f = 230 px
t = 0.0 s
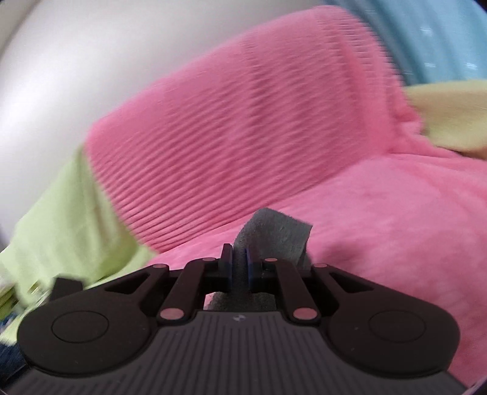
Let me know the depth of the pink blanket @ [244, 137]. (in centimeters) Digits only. 50.3
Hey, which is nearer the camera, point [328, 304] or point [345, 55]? point [328, 304]
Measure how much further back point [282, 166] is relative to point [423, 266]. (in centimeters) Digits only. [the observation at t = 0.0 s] 33.8
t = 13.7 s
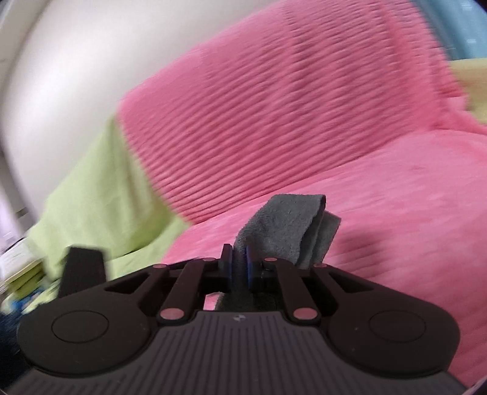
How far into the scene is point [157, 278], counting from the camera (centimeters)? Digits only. 7.6
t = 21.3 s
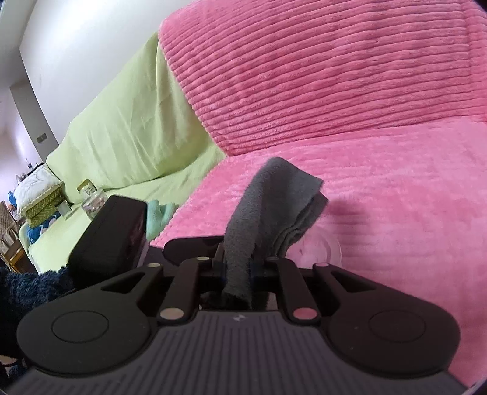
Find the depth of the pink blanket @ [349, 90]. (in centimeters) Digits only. 38.3
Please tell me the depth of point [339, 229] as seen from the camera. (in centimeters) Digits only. 26.8
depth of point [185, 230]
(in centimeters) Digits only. 41.5
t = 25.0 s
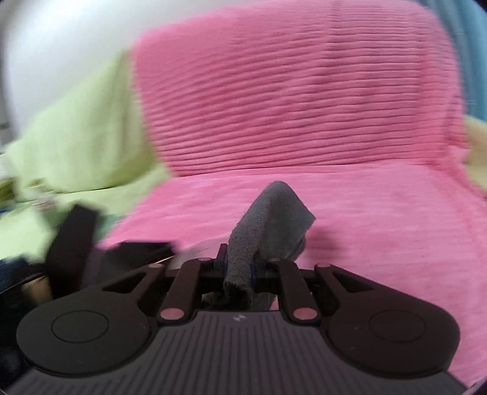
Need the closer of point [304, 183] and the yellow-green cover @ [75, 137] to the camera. point [304, 183]
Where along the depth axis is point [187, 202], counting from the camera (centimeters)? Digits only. 48.7
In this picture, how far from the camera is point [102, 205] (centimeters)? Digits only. 64.4
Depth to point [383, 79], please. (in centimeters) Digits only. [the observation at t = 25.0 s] 38.1
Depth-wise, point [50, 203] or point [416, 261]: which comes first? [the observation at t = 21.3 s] point [416, 261]
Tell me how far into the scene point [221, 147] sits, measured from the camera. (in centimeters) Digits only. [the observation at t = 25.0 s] 54.7
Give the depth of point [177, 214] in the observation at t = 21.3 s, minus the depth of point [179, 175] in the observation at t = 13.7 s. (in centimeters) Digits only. -9.3
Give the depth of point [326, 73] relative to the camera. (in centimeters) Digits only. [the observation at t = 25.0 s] 40.6
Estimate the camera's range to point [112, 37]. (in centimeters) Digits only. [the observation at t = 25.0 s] 66.7
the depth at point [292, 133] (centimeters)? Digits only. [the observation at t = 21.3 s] 50.2
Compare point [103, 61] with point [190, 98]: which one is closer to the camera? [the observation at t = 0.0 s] point [190, 98]
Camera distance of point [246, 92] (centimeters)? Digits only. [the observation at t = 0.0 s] 48.0
